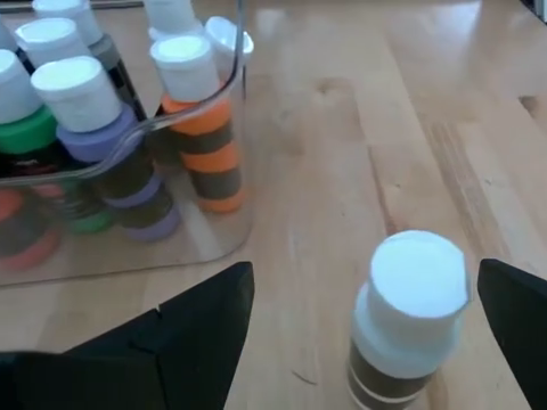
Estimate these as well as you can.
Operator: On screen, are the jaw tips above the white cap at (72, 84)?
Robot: No.
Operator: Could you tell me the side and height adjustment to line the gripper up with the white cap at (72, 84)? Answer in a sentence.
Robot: Along its own axes, the gripper should go toward the white cap at (72, 84) by 11.6 cm to the left and 5.2 cm up.
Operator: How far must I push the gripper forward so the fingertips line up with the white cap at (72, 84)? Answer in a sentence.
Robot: For the fingertips to be even with the white cap at (72, 84), the arm must advance 6.1 cm.
